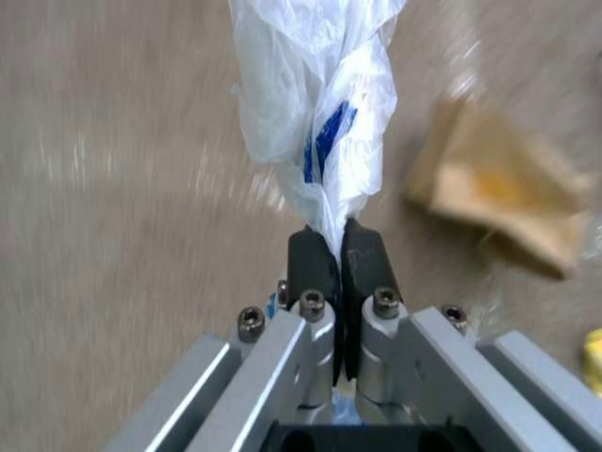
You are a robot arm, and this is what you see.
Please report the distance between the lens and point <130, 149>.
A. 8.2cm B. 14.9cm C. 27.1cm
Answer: C
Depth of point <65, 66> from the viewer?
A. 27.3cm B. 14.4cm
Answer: A
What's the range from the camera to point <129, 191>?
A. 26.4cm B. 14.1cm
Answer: A
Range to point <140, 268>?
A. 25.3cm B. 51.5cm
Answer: A
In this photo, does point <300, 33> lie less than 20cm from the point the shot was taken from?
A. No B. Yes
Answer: B
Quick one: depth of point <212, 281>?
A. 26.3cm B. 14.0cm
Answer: A
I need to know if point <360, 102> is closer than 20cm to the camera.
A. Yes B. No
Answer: A
